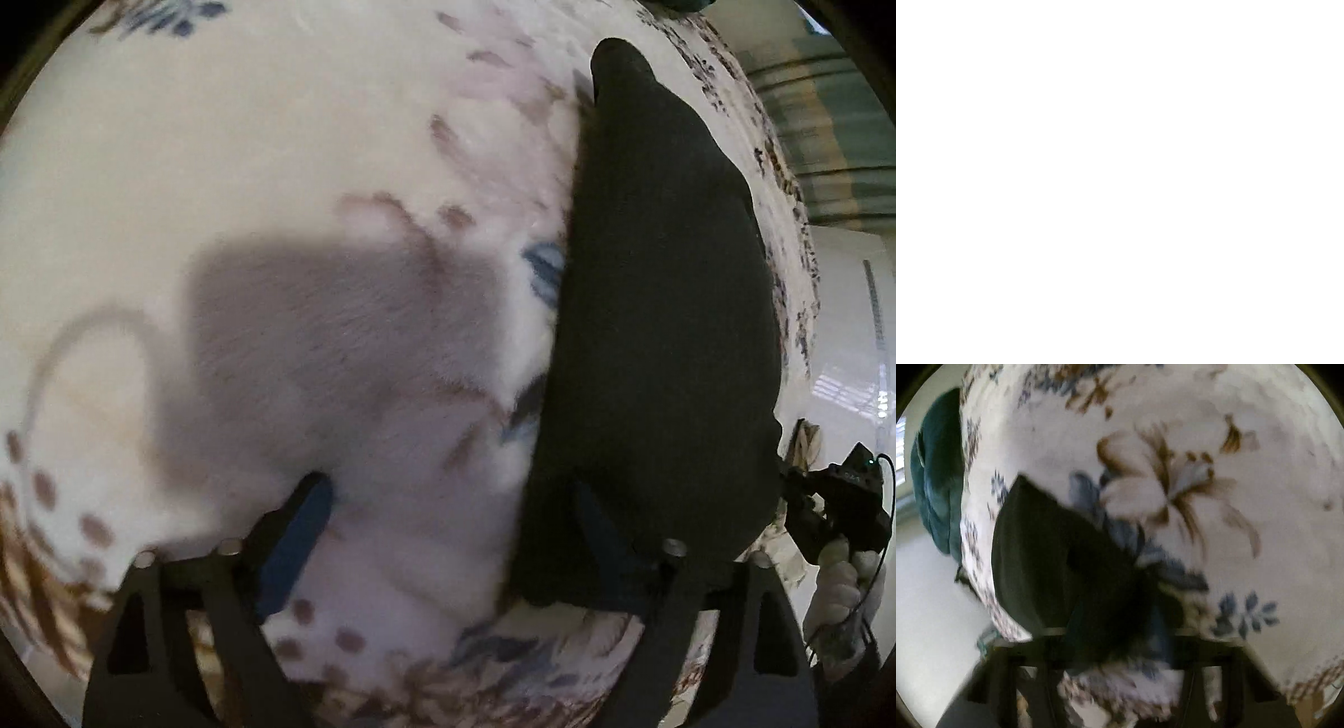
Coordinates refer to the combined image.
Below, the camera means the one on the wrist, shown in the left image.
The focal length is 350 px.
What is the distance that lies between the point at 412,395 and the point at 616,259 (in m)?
0.085

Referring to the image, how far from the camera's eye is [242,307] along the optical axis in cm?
7.7

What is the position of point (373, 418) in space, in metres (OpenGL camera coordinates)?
(-0.023, -0.012, -0.096)

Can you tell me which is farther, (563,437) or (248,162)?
(563,437)

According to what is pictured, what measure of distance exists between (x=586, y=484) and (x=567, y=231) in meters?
0.093

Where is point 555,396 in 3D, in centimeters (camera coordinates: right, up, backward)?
(3.5, -0.6, -11.7)

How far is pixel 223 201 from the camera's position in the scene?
0.071 metres

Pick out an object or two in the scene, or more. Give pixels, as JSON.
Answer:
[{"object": "bedspread", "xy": [253, 141]}]

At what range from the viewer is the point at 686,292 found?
0.312ft

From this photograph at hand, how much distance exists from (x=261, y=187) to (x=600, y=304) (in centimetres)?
11.4

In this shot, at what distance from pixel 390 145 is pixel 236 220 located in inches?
2.04

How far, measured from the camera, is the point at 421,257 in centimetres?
9.6

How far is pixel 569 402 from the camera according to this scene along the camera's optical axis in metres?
0.113

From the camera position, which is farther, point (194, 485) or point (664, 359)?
point (664, 359)

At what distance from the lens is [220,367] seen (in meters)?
0.076

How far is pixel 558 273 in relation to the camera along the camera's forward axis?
118 mm

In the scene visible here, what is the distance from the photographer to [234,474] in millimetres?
79
